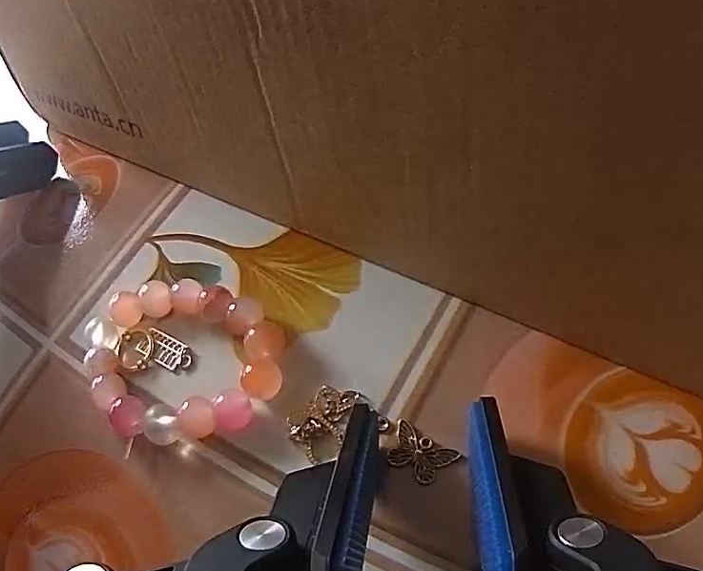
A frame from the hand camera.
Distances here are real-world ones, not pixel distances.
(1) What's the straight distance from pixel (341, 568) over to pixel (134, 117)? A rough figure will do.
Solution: 0.15 m
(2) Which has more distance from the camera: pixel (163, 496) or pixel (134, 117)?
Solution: pixel (134, 117)
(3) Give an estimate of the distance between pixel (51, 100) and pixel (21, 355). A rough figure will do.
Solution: 0.10 m
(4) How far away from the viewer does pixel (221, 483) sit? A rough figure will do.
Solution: 0.13 m
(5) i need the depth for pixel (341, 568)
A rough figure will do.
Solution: 0.07 m
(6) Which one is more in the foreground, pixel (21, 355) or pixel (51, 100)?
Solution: pixel (21, 355)
